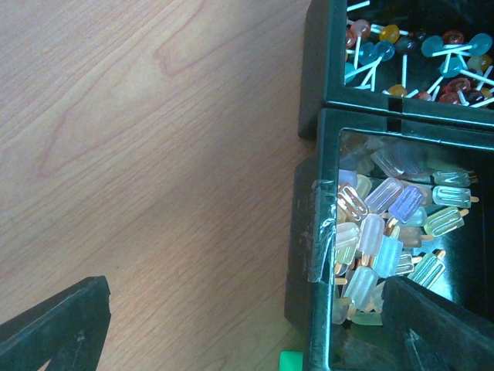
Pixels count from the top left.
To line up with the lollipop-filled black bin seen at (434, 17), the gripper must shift right.
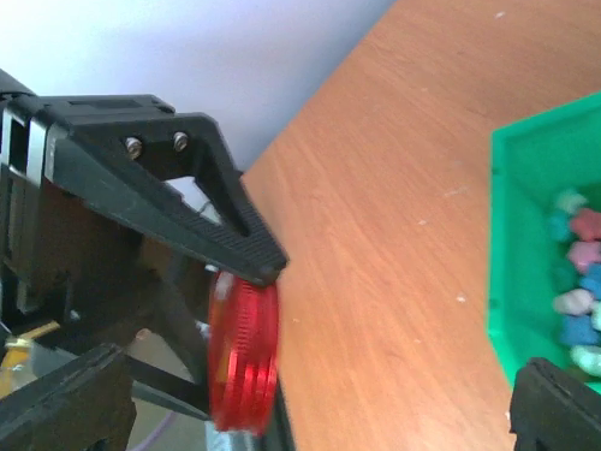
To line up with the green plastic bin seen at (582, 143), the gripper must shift right.
